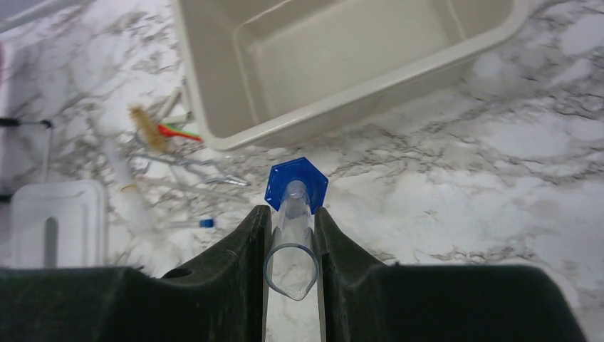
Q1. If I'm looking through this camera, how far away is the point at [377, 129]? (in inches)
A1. around 15.3 in

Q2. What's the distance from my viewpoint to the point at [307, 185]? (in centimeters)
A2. around 26.4 cm

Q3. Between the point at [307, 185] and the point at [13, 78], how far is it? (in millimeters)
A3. around 745 mm

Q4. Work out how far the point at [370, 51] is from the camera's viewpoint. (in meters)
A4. around 0.395 m

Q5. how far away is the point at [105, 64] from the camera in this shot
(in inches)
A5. around 21.9 in

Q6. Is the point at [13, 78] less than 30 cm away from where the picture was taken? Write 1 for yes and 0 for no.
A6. 0

